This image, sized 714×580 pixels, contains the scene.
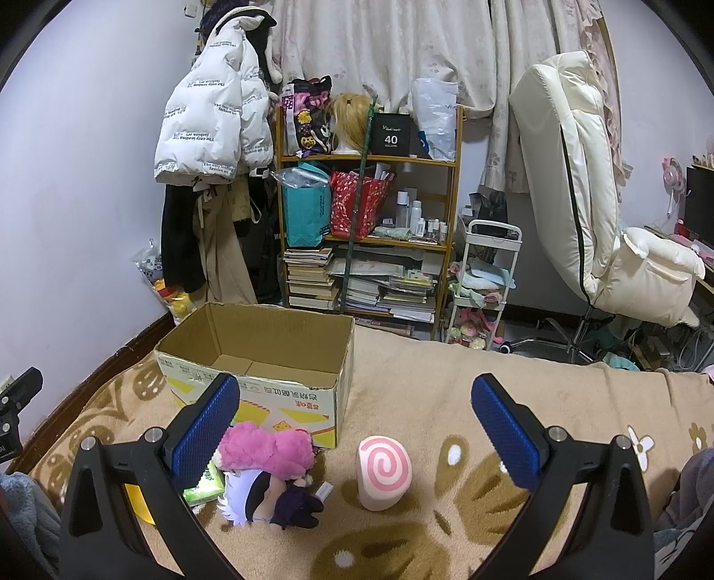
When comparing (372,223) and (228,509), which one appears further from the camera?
(372,223)

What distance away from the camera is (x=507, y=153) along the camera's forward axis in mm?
907

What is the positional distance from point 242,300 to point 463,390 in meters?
1.038

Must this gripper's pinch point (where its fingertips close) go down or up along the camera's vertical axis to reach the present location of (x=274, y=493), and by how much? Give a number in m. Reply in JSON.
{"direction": "down", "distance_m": 0.165}

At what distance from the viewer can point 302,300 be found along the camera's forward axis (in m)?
1.214

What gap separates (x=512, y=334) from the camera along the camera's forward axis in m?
1.177

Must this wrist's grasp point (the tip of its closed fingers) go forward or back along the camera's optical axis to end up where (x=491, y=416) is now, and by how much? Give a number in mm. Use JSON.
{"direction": "back", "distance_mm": 45}

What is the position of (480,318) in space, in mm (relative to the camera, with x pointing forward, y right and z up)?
(1197, 584, -102)

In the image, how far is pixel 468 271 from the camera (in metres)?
0.968

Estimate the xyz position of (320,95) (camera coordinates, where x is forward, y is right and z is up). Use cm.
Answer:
(82.6, -13.2, 75.4)

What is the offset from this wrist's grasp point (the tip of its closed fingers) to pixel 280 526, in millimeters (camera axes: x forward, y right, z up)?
(60, -74, -185)

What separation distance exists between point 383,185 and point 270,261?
60.0 centimetres

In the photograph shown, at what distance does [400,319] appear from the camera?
1.195 metres

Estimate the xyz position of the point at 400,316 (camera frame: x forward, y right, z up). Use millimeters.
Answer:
(1162, 192, -85)

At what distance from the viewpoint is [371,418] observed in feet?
1.160

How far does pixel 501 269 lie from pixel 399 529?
103.7cm

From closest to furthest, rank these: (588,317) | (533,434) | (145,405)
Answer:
(533,434), (145,405), (588,317)

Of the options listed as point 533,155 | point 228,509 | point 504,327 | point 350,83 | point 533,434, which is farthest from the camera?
point 504,327

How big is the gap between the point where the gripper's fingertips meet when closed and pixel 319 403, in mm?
158

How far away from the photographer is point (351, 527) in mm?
217

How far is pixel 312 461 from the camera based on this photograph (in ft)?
0.879

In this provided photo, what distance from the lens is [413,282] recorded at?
111.2cm

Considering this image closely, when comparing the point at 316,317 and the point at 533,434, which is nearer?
the point at 533,434

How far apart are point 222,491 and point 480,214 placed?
0.947 meters

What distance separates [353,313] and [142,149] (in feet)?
4.086

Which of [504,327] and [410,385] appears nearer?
[410,385]

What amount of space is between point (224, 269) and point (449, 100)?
113.1 centimetres
